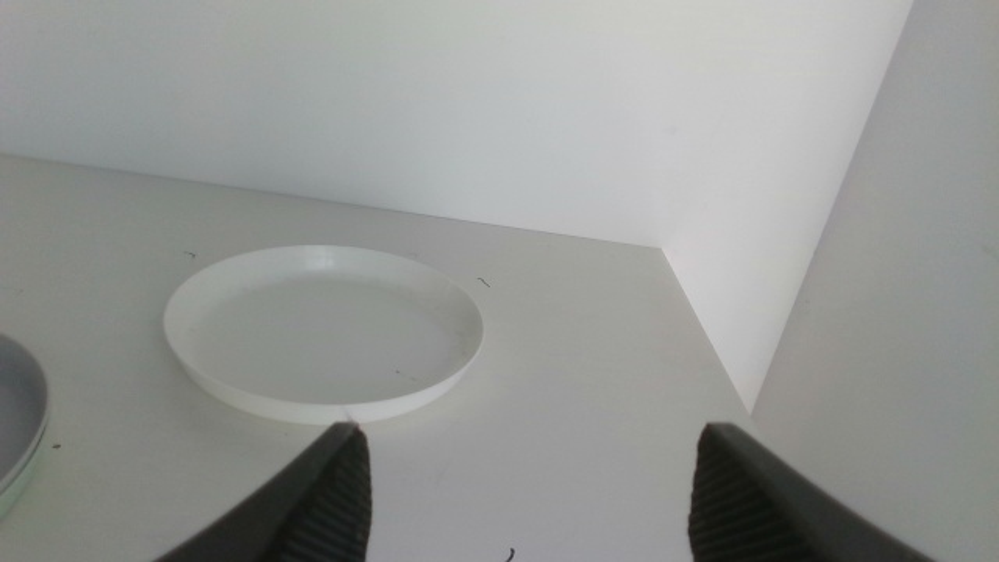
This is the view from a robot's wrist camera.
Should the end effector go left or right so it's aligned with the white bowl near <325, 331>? Left.
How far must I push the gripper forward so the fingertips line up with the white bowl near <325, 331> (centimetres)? 30.6 centimeters.
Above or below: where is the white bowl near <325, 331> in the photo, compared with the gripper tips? Above.
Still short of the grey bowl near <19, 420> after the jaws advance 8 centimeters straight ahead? Yep.
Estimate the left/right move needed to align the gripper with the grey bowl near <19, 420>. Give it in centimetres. 22.6 centimeters to the left.
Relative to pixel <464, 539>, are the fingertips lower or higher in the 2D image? Higher.
